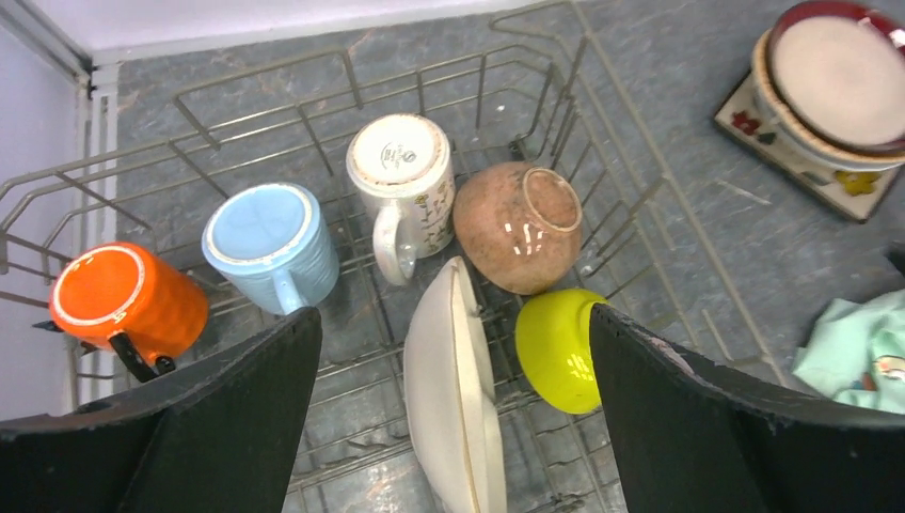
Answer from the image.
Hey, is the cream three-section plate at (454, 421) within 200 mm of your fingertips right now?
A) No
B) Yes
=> B
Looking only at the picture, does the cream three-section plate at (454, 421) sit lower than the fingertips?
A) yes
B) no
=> A
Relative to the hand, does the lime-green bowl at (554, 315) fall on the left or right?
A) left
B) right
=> B
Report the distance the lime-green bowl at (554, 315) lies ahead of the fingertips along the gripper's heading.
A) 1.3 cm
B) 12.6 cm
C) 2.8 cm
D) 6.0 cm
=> B
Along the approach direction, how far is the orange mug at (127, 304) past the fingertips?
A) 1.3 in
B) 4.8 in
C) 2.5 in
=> B
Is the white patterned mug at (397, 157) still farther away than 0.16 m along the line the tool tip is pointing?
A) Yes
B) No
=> A
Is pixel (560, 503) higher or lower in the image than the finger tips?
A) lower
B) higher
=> A
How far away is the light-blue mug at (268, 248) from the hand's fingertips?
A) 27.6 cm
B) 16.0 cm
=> A
